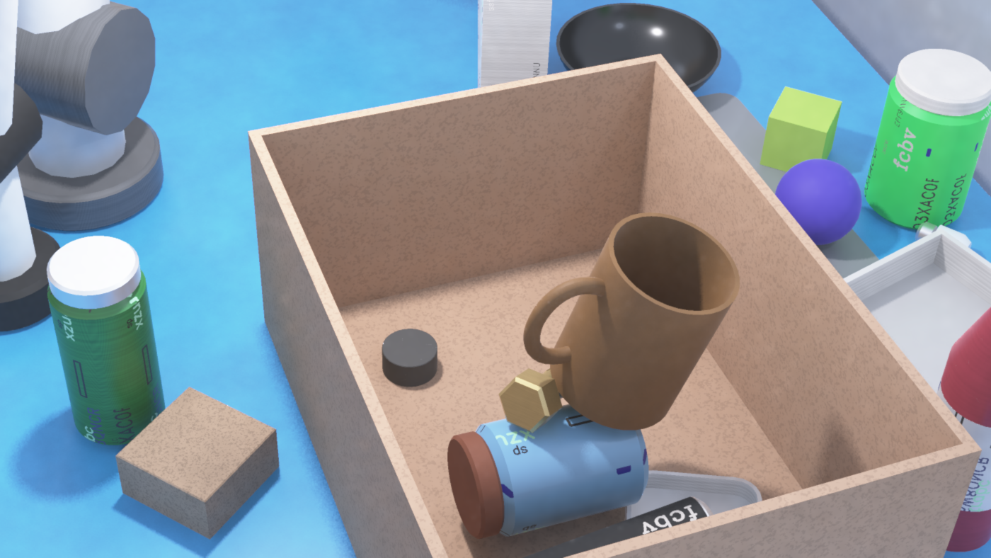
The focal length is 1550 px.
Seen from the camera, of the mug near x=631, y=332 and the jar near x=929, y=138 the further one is the jar.
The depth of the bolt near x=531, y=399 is 92.4 cm.
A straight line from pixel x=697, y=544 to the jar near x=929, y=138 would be 50.9 cm long.
